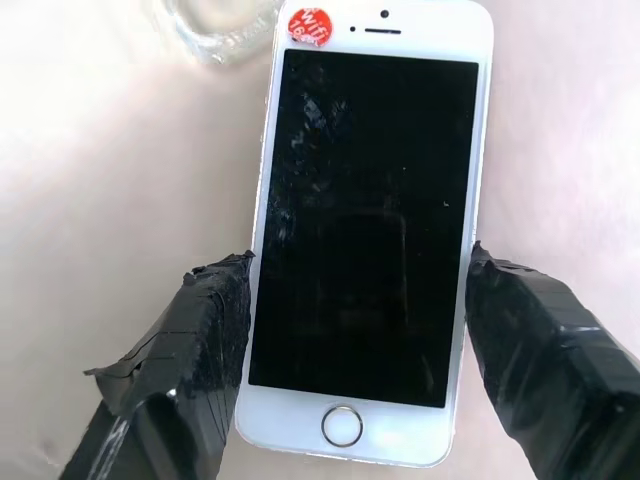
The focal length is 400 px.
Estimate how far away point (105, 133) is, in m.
0.117
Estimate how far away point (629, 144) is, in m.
0.104
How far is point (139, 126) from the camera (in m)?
0.117
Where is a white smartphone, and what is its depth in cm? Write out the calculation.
Pixel: (370, 185)
Edge pixels: (255, 214), (473, 237)
Span in pixels = √((473 − 255)² + (237 − 214)²) = 219 px
Real span ≈ 5.4 cm
Depth = focal length × real span / span in pixels = 400 × 5.4 / 219 = 9.9 cm
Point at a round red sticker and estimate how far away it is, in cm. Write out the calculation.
Pixel: (310, 25)
Edge pixels: (291, 20), (331, 30)
Span in pixels = √((331 − 291)² + (30 − 20)²) = 41 px
Real span ≈ 1.1 cm
Depth = focal length × real span / span in pixels = 400 × 1.1 / 41 = 10.7 cm
